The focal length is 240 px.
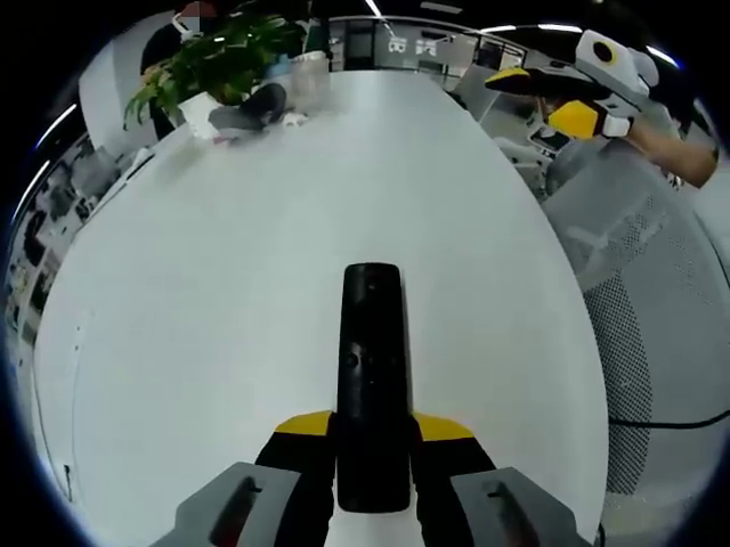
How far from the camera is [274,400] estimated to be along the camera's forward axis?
0.414 feet

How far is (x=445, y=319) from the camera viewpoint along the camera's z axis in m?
0.158

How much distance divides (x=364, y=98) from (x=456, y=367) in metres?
0.620

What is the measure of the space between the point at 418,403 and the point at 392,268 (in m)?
0.082

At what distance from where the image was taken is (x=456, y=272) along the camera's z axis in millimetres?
178

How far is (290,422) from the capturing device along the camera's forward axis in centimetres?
8.9

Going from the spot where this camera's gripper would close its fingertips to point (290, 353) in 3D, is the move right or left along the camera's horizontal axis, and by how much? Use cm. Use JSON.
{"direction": "left", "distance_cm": 5.3}

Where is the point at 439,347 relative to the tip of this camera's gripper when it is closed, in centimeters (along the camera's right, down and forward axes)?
(4.2, -1.5, 2.3)

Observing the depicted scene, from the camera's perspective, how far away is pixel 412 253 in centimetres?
18.7

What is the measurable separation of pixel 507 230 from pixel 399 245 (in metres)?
0.113

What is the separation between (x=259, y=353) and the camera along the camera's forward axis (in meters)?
0.141

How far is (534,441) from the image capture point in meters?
0.111

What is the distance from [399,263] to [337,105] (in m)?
0.478

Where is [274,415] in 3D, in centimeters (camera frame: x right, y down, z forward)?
(-6.2, 7.4, 12.2)

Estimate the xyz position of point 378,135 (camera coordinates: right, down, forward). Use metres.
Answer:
(0.000, -0.240, 0.312)

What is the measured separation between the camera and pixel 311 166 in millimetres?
256

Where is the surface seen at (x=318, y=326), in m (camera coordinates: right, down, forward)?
(-0.038, 0.022, 0.153)

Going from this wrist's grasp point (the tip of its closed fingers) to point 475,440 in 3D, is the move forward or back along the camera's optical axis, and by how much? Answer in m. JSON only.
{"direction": "back", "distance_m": 0.049}

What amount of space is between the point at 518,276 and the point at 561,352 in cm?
7.4

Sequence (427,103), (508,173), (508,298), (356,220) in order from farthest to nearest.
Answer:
(427,103) > (508,173) > (356,220) > (508,298)

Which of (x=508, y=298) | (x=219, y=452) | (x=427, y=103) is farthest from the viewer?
(x=427, y=103)

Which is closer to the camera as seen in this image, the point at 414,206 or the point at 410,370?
the point at 410,370

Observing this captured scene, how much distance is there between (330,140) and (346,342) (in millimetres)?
310

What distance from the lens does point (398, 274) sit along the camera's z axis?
0.477 feet

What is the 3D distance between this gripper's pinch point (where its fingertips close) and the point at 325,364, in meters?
0.034

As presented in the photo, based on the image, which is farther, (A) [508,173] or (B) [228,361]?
(A) [508,173]

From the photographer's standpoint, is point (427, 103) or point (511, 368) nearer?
point (511, 368)
